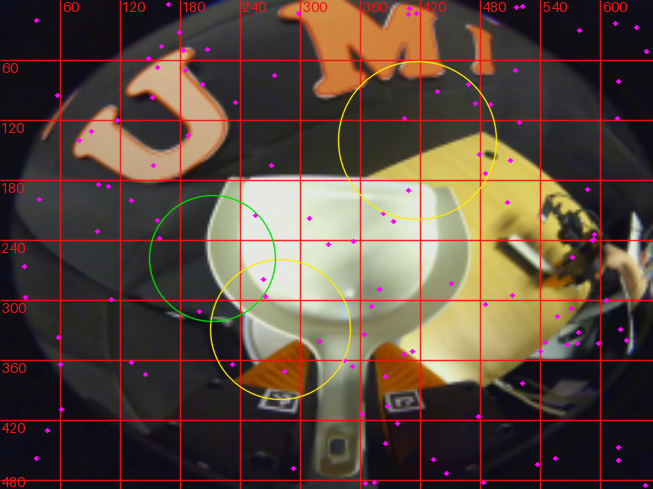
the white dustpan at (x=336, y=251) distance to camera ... 16.6 centimetres
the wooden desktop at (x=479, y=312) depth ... 35.5 centimetres
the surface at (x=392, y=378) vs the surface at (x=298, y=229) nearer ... the surface at (x=392, y=378)
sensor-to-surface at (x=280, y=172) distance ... 39.7 centimetres
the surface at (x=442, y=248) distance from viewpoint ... 15.4 centimetres
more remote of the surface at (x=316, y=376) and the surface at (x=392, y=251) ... the surface at (x=392, y=251)
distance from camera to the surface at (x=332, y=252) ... 16.6 centimetres
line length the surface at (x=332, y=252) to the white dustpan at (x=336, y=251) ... 0.3 centimetres
